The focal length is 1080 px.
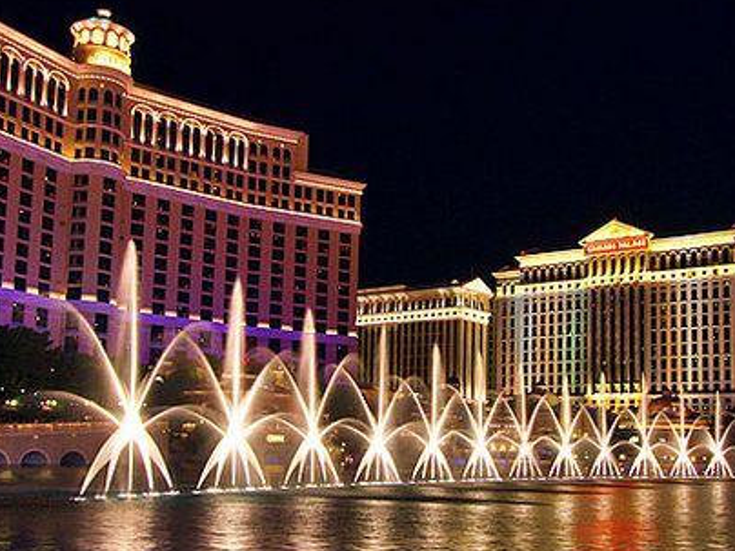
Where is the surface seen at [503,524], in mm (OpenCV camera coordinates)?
(4920, 9061, 38797)

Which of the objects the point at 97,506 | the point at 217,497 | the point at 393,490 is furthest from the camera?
the point at 393,490

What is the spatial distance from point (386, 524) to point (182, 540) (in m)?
9.24

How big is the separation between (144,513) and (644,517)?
20.0 meters

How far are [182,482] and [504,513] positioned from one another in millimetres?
29383

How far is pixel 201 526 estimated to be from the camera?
118ft

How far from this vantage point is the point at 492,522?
39603 millimetres

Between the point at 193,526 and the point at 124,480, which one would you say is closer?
the point at 193,526

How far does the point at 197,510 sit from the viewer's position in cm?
4332

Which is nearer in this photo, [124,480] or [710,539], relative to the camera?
[710,539]

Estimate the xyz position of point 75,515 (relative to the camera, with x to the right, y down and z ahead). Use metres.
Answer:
(-10.33, 8.56, 39.18)

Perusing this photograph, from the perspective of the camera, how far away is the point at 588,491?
65911 millimetres

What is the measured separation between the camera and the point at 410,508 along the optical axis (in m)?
47.0

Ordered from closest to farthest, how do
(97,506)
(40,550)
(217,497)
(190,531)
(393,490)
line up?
1. (40,550)
2. (190,531)
3. (97,506)
4. (217,497)
5. (393,490)

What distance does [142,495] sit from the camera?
51314mm

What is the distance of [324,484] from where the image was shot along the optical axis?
2706 inches

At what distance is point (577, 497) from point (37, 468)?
42684 millimetres

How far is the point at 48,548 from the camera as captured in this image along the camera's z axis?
93.6ft

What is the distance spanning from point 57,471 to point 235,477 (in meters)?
13.4

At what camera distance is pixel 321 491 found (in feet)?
195

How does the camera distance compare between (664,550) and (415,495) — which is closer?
(664,550)

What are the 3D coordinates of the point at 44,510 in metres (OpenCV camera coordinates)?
(-12.06, 8.83, 41.44)

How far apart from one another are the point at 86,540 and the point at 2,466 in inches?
2132
